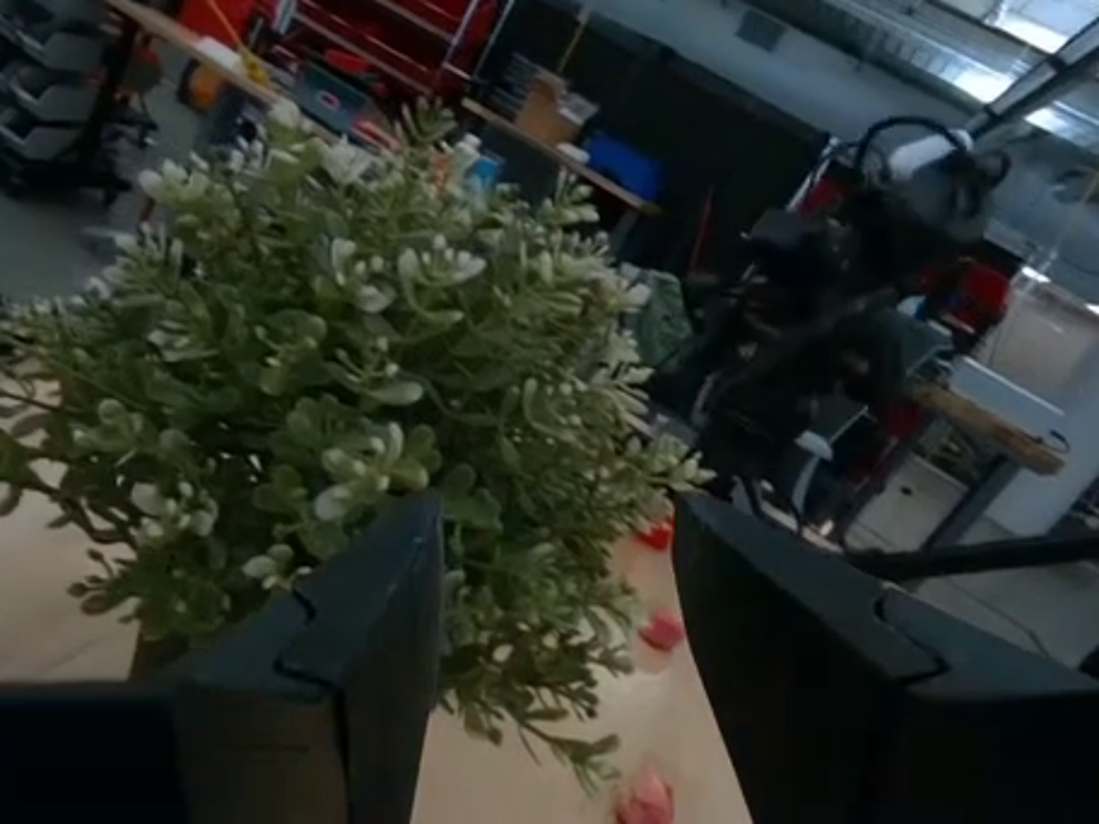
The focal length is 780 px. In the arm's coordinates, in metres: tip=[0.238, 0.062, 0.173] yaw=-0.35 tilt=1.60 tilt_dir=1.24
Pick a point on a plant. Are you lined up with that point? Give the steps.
Plant: at (345, 345)
Where the gripper would land if lowered straight down: below the image
Gap right in the image ≈ -0.041 m
Gap up in the image ≈ 0.078 m
Image right, in the arm's axes = (cos(yaw), sin(yaw)) = (cos(-0.35), sin(-0.35)) = (0.939, -0.343)
Image up, in the arm's axes = (-sin(yaw), cos(yaw)) = (0.343, 0.939)
Move = gap right × image right + gap up × image up = -0.041 × (0.939, -0.343) + 0.078 × (0.343, 0.939) = (-0.012, 0.087) m
Target = tip + move = (0.238, 0.062) + (-0.012, 0.087) = (0.226, 0.149) m
Distance to move = √((-0.012)² + 0.087²) = 0.088 m
Lined up (within 0.02 m)? 0.088 ≥ 0.02, so no
